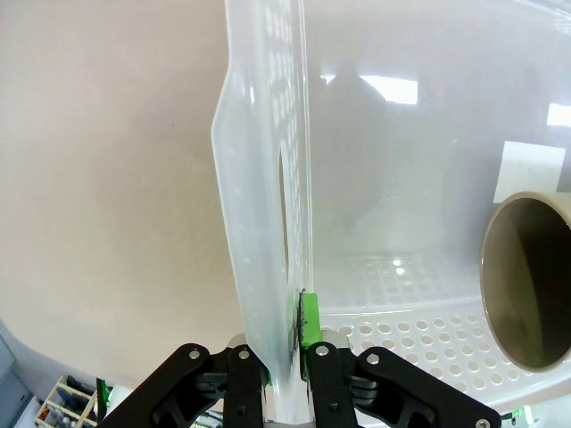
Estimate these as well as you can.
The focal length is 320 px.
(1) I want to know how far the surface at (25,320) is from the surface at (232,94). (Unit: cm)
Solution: 44.9
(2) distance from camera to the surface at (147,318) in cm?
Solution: 25.3
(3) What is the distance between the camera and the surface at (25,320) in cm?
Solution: 31.6
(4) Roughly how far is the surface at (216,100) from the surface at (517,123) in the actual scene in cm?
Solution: 16.8
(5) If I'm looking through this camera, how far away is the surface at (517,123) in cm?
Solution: 14.3
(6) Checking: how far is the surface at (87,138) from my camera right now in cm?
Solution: 17.9
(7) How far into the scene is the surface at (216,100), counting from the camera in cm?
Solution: 16.0
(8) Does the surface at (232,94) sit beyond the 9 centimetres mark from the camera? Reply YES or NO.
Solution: NO
